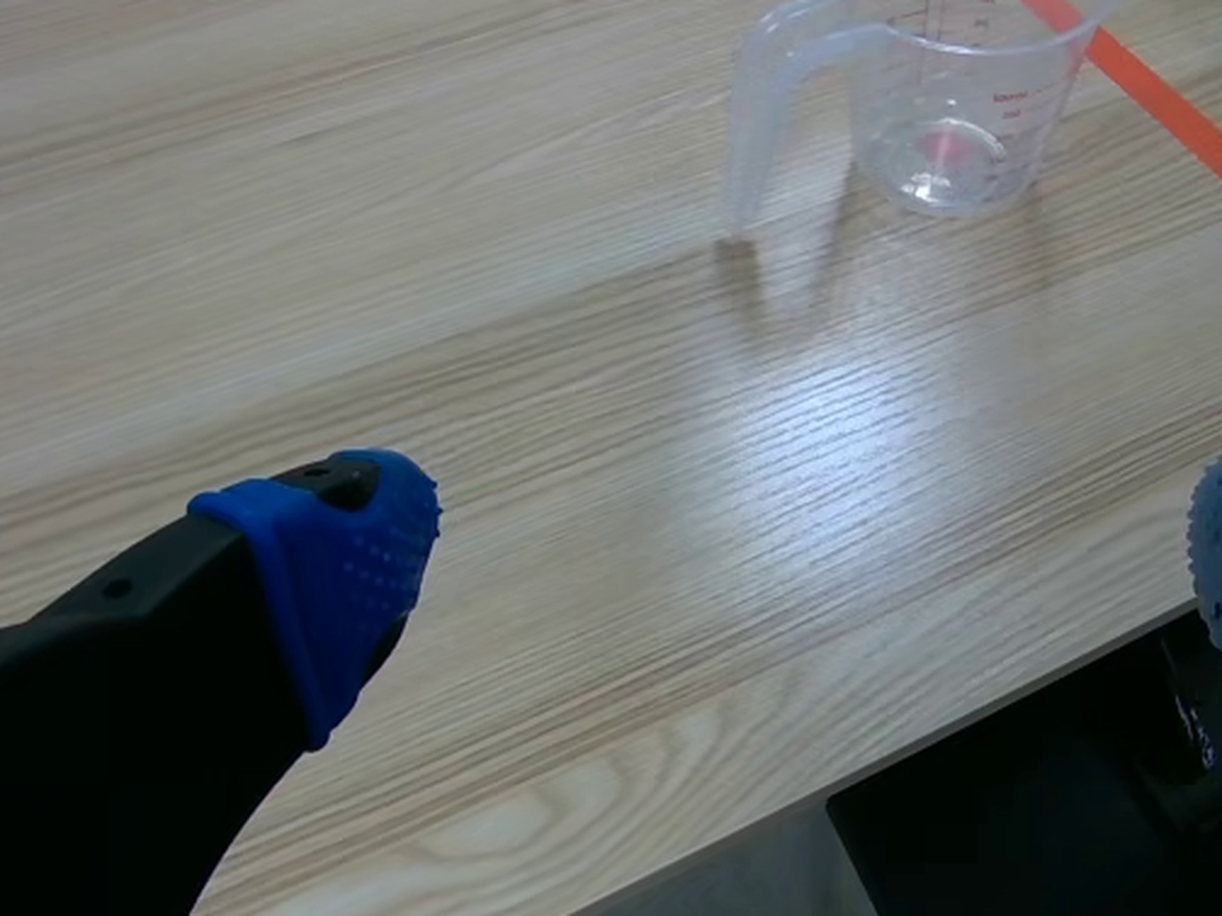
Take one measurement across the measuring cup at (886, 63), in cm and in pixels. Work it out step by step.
Actual span: about 11.3 cm
Opposite edges: (739, 63), (1079, 63)
Span in pixels = 1079 - 739 = 340 px
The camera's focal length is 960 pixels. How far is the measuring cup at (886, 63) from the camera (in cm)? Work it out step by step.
Depth = focal length * actual span / span in pixels = 960 * 11.3 / 340 = 31.9 cm
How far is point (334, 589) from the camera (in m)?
0.090
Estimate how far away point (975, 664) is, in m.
0.280
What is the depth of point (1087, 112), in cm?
41.0
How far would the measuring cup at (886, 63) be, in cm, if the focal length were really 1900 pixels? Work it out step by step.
Depth = focal length * actual span / span in pixels = 1900 * 11.3 / 340 = 63.1 cm
